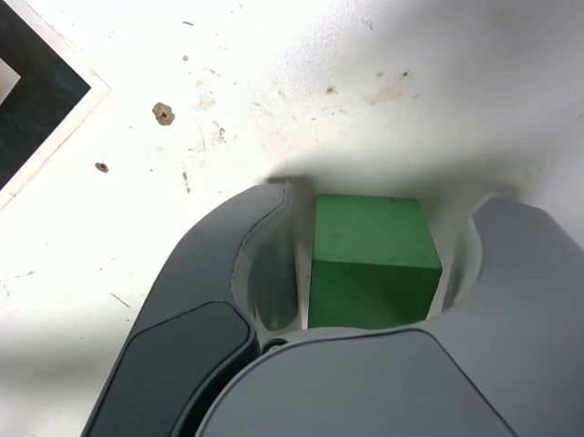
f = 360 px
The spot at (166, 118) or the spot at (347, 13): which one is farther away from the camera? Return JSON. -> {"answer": "spot at (166, 118)"}
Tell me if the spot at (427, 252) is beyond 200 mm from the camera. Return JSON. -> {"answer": false}
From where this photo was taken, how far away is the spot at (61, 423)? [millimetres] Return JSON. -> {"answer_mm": 291}
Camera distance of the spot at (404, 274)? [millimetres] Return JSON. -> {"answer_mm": 110}
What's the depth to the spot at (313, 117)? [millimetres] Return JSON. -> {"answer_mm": 127}
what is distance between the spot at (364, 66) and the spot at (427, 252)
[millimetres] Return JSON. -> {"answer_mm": 63}
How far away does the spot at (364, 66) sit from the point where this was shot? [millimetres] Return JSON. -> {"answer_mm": 116}
